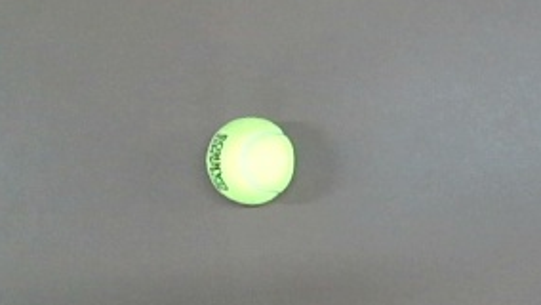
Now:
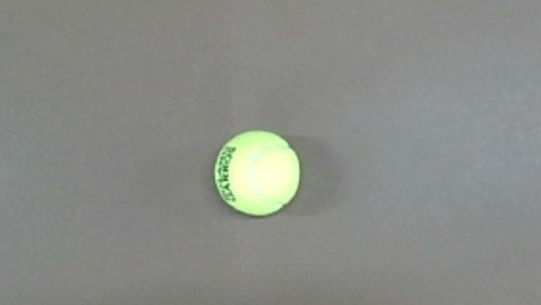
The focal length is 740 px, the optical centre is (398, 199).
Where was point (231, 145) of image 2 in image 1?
[223, 133]
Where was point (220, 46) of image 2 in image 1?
[210, 30]
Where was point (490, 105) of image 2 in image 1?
[491, 88]
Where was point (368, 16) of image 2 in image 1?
out of view
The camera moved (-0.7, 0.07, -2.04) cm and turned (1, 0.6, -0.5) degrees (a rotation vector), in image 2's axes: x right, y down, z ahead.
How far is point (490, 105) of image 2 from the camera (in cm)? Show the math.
Same point in image 1: (491, 88)
Lens distortion: small
Without the rotation = (491, 88) rotated by (-1, -0.6, 0.5) degrees = (484, 102)
Parallax in x = 484 - 490 = -6 px, too small to triangulate
Depth ≈ 62.6 cm
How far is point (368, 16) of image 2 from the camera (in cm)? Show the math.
Same point in image 1: out of view, so can't triangulate
Depth ≈ 62.4 cm
